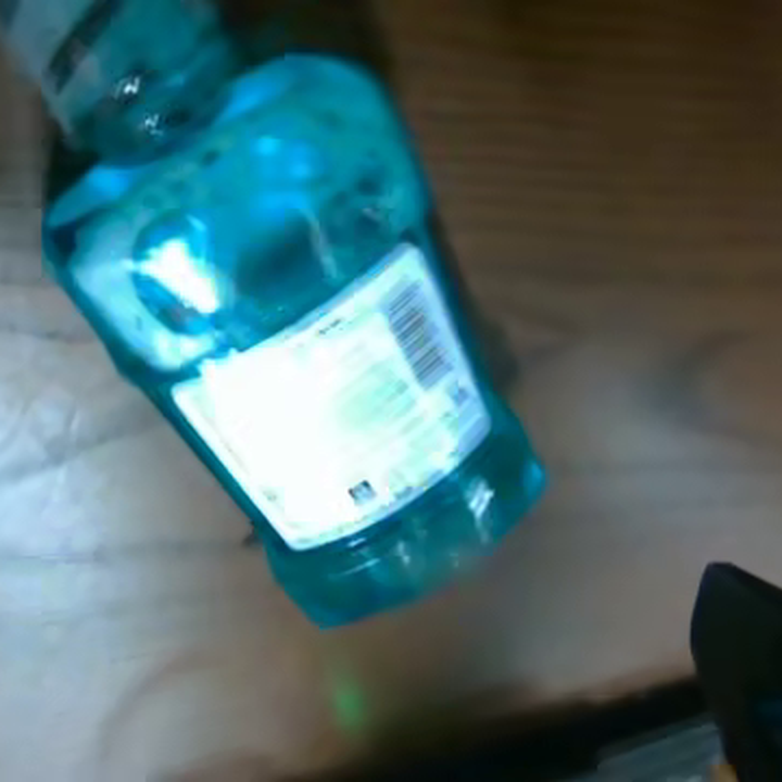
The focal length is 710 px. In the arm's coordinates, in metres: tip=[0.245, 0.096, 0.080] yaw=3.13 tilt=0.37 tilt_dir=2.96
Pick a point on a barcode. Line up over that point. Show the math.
Barcode: at (418, 337)
Going straight down, the gripper lands at: (208, 426)
Gap right in the picture ≈ 0.046 m
Gap up in the picture ≈ 0.015 m
Picture right, in the arm's axes = (cos(yaw), sin(yaw)) = (cos(3.13), sin(3.13)) = (-1.000, 0.012)
Picture up, in the arm's axes = (-sin(yaw), cos(yaw)) = (-0.012, -1.000)
Move = gap right × picture right + gap up × picture up = 0.046 × (-1.000, 0.012) + 0.015 × (-0.012, -1.000) = (-0.046, -0.014) m
New position = tip + move = (0.245, 0.096) + (-0.046, -0.014) = (0.199, 0.082) m
Length of the move = √((-0.046)² + (-0.014)²) = 0.048 m
Lined up already (within 0.02 m)? 0.048 ≥ 0.02, so no
